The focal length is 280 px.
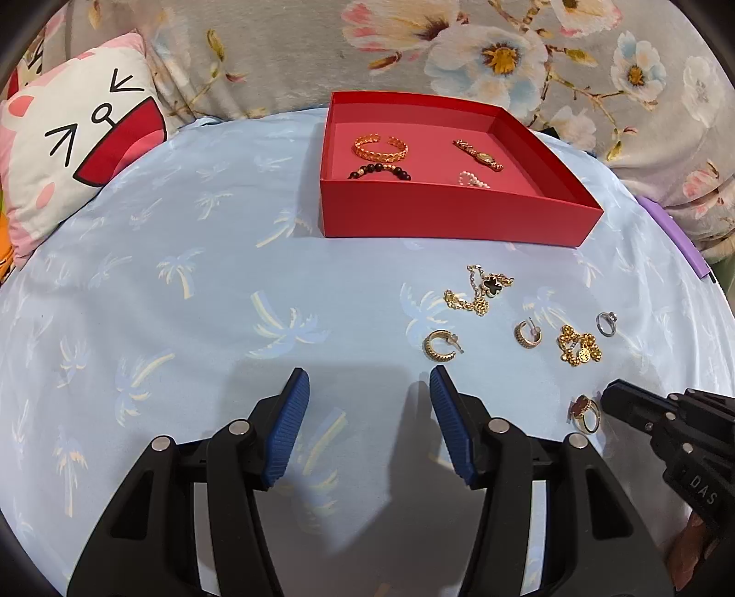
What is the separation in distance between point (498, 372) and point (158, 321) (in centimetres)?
20.2

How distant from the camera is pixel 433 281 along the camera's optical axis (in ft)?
0.578

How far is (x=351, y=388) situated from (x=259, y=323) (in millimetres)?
63

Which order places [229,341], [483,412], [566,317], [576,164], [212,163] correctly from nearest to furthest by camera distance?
1. [483,412]
2. [229,341]
3. [566,317]
4. [212,163]
5. [576,164]

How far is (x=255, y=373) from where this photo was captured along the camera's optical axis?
0.128 metres

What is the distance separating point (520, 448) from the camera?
0.204 feet

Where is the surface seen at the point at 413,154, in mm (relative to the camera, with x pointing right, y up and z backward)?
(51, 160, -284)

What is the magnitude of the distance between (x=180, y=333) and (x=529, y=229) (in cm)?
25.9

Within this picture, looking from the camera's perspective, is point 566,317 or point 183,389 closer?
point 183,389

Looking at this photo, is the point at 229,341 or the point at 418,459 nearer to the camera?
the point at 418,459

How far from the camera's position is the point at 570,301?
0.174 m

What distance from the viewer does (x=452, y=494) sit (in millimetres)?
95

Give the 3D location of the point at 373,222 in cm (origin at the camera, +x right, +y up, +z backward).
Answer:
(0.4, 5.2, -18.8)

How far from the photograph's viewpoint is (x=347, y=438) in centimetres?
11.1

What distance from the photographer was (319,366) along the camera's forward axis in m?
0.133

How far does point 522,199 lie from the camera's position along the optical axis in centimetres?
17.2

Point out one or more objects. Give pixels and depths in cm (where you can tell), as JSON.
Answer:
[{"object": "black bead bracelet", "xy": [379, 167]}, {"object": "cat-face pillow", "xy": [78, 138]}, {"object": "gold watch", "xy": [478, 155], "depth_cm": 28.5}, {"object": "red stone", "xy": [585, 411], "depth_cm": 11.2}, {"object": "floral blanket", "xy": [506, 51]}, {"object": "red box", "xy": [455, 216], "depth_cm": 18.6}]

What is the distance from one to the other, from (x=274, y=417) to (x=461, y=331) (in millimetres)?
110
